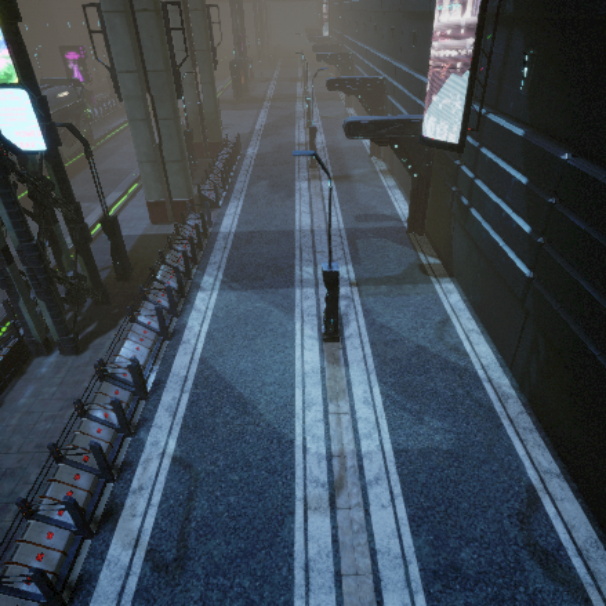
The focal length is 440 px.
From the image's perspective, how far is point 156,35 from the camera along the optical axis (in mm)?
16831

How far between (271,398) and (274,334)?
2687 millimetres

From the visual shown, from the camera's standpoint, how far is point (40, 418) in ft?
37.1

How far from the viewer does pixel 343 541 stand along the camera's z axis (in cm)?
847

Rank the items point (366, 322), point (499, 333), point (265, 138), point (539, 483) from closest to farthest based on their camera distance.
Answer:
point (539, 483)
point (499, 333)
point (366, 322)
point (265, 138)

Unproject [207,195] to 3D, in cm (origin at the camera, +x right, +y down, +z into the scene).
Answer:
(-491, -557, 2279)

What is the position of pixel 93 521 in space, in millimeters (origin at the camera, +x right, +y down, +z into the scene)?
(-4177, 4341, 8985)

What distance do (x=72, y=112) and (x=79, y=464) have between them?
3012cm

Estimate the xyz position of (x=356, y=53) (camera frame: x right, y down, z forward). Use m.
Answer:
(5.01, -23.24, 40.49)

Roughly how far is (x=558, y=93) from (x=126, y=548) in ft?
41.7

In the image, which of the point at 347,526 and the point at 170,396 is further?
the point at 170,396

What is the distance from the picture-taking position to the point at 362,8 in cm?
3514

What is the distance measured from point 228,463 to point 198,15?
25852 millimetres

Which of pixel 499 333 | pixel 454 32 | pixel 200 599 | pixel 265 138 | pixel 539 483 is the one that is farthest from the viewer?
pixel 265 138

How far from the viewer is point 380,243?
18.9m

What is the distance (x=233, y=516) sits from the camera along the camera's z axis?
29.5 ft

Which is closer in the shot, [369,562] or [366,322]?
[369,562]

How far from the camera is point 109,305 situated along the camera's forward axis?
50.9ft

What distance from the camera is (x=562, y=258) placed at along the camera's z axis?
913 centimetres

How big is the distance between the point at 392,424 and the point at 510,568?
3666 mm

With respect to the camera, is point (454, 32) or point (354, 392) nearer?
point (354, 392)

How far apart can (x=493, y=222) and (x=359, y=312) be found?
4950mm

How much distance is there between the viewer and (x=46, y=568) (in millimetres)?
7915
